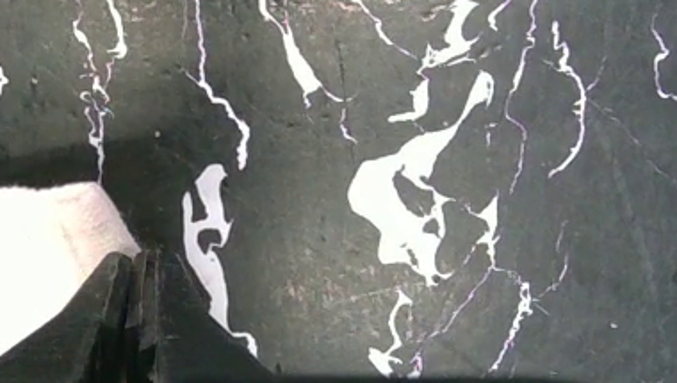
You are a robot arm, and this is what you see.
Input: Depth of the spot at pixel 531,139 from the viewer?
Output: It's about 218mm away.
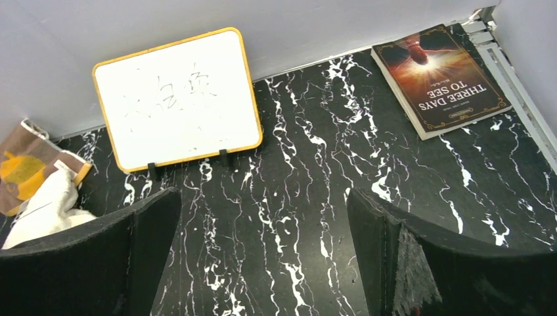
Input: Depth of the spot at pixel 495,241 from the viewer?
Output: It's about 384mm away.
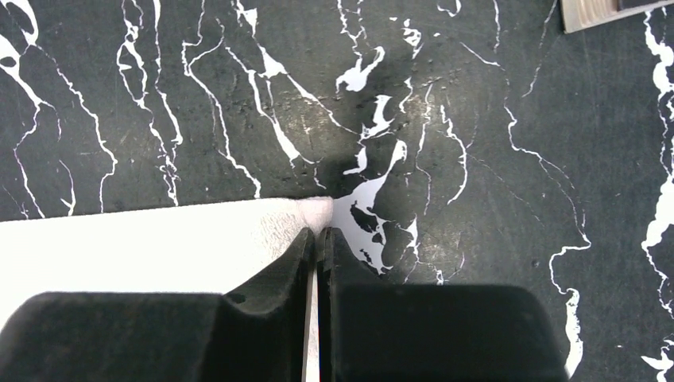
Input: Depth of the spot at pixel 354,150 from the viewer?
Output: It's about 143mm away.
